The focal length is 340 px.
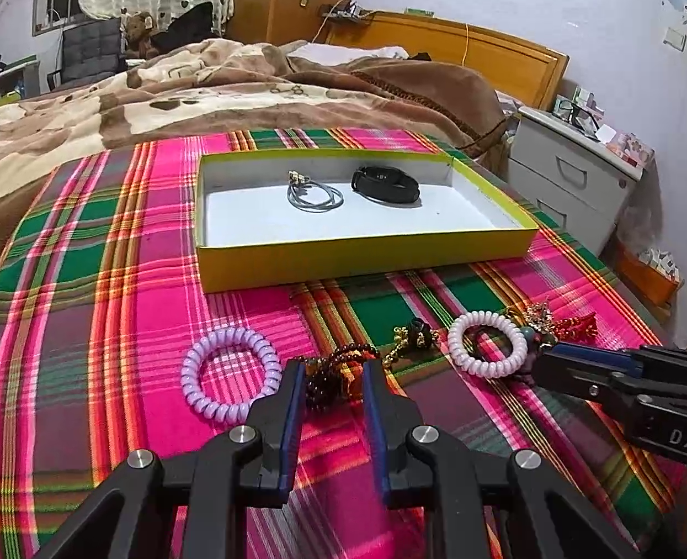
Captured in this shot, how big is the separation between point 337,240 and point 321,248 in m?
0.011

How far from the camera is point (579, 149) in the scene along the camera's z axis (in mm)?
710

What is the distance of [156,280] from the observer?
0.647 feet

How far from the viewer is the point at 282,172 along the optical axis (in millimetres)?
313

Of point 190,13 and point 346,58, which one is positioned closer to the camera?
point 346,58

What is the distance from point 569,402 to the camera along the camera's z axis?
171 mm

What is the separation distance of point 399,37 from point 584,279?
5.560 ft

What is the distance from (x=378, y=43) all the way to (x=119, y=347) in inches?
76.84

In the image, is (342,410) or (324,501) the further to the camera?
(342,410)

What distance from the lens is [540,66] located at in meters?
0.959

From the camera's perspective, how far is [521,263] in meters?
0.283

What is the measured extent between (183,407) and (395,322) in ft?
0.427

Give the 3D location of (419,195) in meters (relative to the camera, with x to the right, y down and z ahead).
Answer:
(0.079, -0.088, 0.341)

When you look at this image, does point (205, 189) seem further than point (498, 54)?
No

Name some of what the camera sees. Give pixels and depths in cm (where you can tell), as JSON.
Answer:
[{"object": "plaid cloth", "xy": [121, 281], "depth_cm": 19.0}, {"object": "pale pink coil tie", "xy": [488, 342]}, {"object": "yellow-walled tray", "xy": [363, 257], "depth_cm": 21.9}, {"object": "dark beaded bracelet", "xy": [336, 375]}, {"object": "brown blanket", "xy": [231, 88], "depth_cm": 89.4}, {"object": "grey ring bracelet", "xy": [315, 198]}]

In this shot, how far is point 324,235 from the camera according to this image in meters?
0.260

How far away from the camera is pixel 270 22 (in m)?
1.536

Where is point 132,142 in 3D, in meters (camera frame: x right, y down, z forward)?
(-0.392, -0.257, 0.506)
